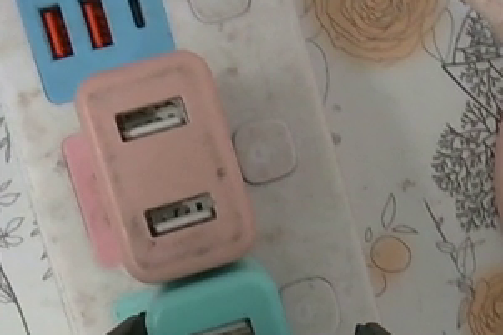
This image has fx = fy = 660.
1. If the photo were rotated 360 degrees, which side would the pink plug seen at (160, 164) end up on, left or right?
Left
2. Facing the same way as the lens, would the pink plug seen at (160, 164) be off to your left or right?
Left
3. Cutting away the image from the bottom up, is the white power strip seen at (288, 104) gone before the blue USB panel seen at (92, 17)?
Yes
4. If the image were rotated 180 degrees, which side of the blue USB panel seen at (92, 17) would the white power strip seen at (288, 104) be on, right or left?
Left
